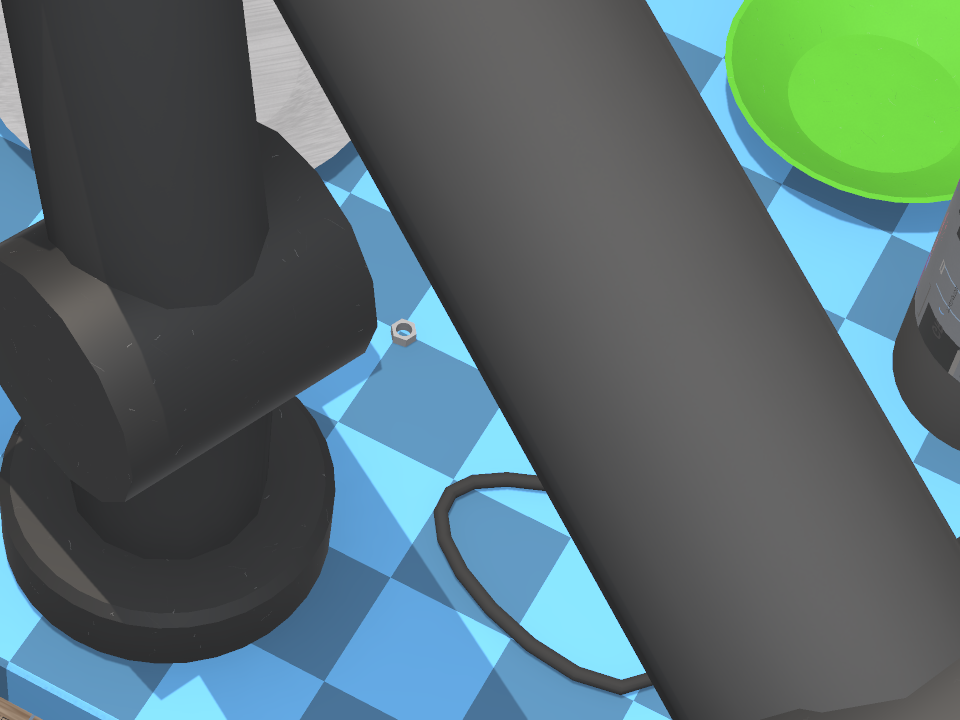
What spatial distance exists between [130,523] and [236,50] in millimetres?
220

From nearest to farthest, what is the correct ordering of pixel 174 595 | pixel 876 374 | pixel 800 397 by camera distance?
pixel 800 397 → pixel 174 595 → pixel 876 374

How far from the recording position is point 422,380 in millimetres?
1099

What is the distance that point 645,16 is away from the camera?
0.602 m

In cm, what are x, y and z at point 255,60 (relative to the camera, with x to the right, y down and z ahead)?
(-9.9, -13.2, 118.3)

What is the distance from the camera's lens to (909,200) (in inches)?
45.33

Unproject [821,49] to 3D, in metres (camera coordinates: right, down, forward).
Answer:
(0.155, -0.141, 1.222)

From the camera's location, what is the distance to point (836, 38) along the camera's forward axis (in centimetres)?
122.7

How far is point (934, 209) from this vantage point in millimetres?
1180

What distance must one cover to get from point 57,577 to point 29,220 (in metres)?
0.196

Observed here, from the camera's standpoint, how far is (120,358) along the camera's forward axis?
0.869 m

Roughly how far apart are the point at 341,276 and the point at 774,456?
365mm

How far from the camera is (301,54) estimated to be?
3.895ft

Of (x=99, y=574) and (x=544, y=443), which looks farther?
(x=99, y=574)

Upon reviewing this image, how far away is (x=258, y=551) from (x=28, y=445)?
9.8cm

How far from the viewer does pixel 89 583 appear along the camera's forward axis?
98.9 cm

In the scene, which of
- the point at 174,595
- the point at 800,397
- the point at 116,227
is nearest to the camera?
the point at 800,397

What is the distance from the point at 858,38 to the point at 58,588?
46.7cm

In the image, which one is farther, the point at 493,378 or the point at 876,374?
the point at 876,374

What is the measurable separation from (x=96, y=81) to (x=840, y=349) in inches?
11.94

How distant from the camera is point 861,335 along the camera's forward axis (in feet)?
3.728

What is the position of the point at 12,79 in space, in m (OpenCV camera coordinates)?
(-0.200, -0.120, 1.151)
